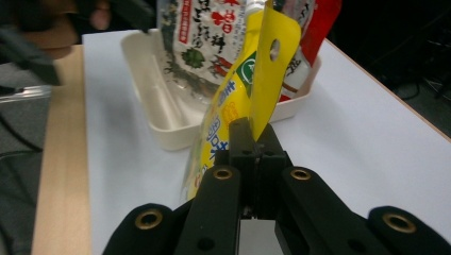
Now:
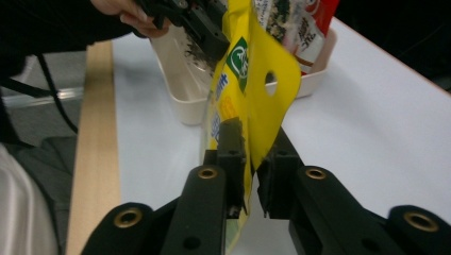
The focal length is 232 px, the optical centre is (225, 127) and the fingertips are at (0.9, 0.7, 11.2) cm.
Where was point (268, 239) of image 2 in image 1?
out of view
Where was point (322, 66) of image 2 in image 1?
[306, 91]
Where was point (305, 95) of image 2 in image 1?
[289, 116]
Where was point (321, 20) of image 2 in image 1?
[308, 48]
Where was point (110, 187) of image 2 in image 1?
[79, 222]
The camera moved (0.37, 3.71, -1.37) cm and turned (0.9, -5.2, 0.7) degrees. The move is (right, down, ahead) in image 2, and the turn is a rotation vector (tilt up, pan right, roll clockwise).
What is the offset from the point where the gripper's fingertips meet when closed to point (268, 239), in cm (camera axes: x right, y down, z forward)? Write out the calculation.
Same point in image 1: out of view, so can't triangulate
Depth ≈ 21.6 cm
Right of the camera ≈ 4.1 cm
Down from the camera ≈ 10.6 cm
From the fingertips = (right, down, depth) − fingertips = (4.1, 10.6, 21.6) − (0.9, 0.7, 11.2) = (3.2, 9.9, 10.4) cm
Would the fingertips close on that exact spot? no
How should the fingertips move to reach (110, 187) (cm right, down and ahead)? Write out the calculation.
Same point in image 1: (79, 222)
Lens distortion: small
With the camera's turn undone = (79, 222) rotated by (-0.9, 5.2, -0.7) degrees = (107, 223)
Disparity in y = 223 − 187 = 36 px
Pixels from centre = 223 − 127 = 96 px
Depth = (focal length × move down − pixels from centre × move ahead) ÷ disparity = (232 × 3.71 − 96 × (-1.37)) ÷ 36 = (860.72 − (-131.52)) ÷ 36 = 992.24 ÷ 36 = 27.6 cm
Right of the camera ≈ -13.8 cm
Down from the camera ≈ 7.3 cm
From the fingertips = (right, down, depth) − fingertips = (-13.8, 7.3, 27.6) − (0.9, 0.7, 11.2) = (-14.7, 6.6, 16.4) cm
Would the fingertips close on that exact spot? no
